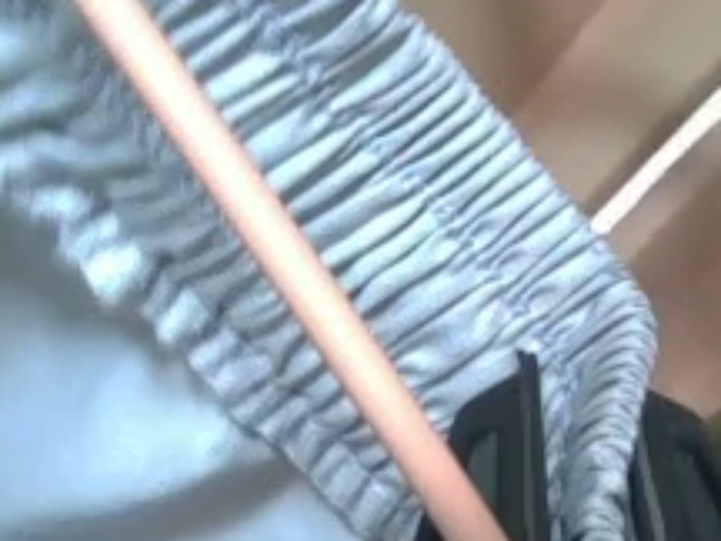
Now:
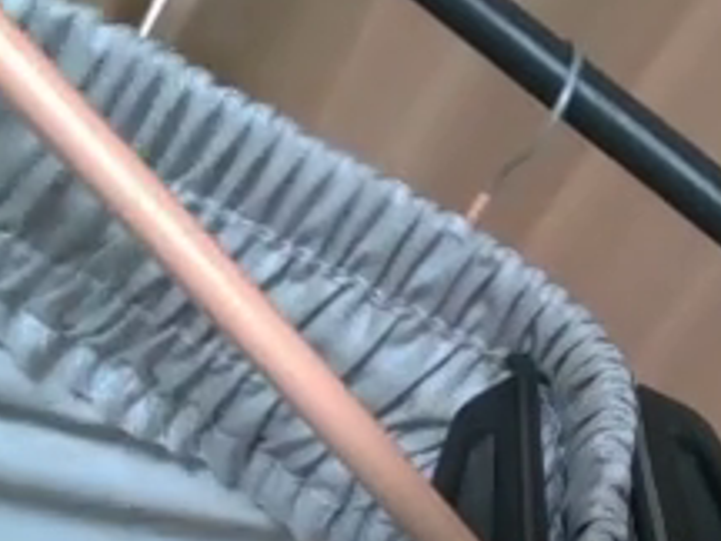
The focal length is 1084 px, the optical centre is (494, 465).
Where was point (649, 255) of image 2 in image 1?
out of view
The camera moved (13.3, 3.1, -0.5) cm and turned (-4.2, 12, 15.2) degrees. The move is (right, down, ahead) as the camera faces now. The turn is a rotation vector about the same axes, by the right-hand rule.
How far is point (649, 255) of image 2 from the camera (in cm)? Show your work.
In image 1: out of view, so can't triangulate
Depth ~ 64.2 cm
